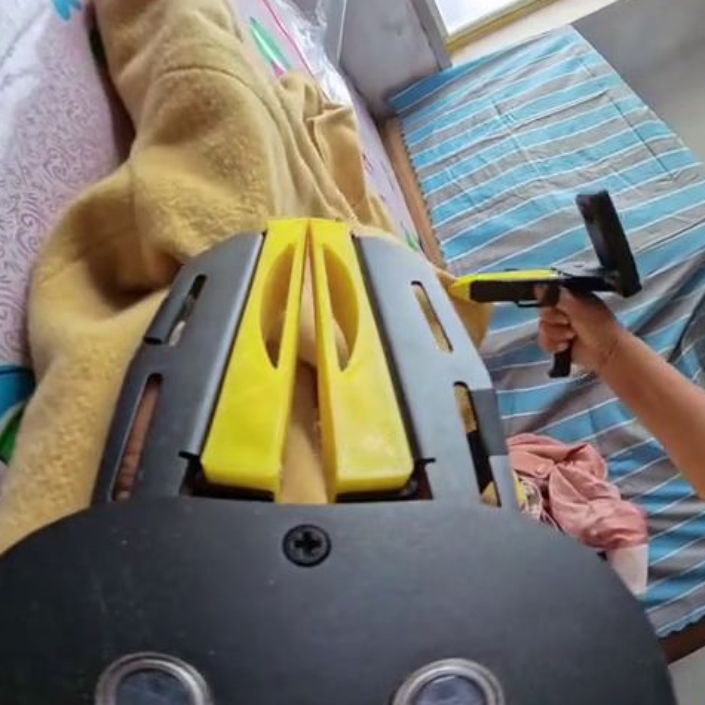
The spot at [457, 351] has a depth from the camera of 3 inches.
The depth at the spot at [628, 11] is 52 inches.
The estimated depth of the spot at [257, 440] from the camera is 3 inches.
The spot at [230, 538] appears at a camera distance of 2 inches.
From the viewpoint of this photo, the spot at [397, 275] is 4 inches away.
The spot at [401, 103] and the spot at [36, 230] differ in depth, and the closer of them is the spot at [36, 230].
